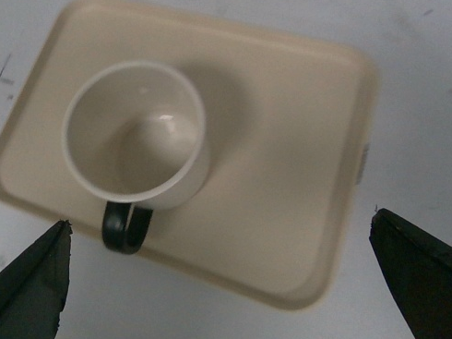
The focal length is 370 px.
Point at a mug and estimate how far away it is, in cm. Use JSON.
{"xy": [135, 147], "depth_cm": 31.7}
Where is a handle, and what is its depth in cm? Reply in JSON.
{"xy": [123, 236], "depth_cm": 23.3}
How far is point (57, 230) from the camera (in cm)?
9.2
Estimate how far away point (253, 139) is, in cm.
30.6
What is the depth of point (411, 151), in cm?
28.4
